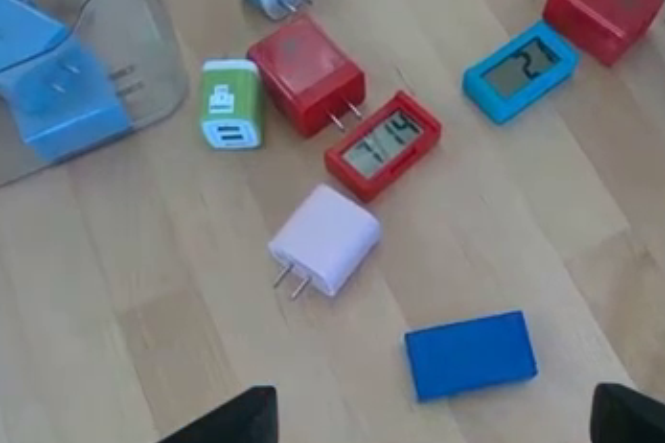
Working up from the photo's lower edge, would the pale pink charger @ (326, 240) be met later than the green-and-white charger @ (230, 106)?
No.
If a robot misplaced the teal clock-faced block @ (518, 75) onto the green-and-white charger @ (230, 106)'s location, which direction in the image fixes it, left or right?
Right.
Pick the item nearer the photo's right edge: the green-and-white charger @ (230, 106) or the red clock-faced block @ (384, 146)?
The red clock-faced block.
Which way does the blue block @ (470, 355) travel if it's shoved inward, toward the photo's middle, left or right?
Left.
